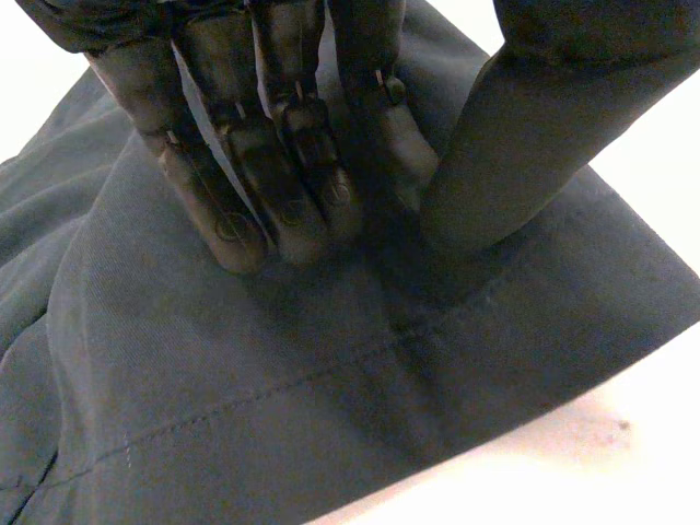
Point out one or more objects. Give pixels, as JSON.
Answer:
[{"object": "cloth", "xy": [275, 382]}]

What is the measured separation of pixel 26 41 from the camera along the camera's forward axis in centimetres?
61.8

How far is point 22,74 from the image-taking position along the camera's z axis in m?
0.617

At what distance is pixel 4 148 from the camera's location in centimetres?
52.5
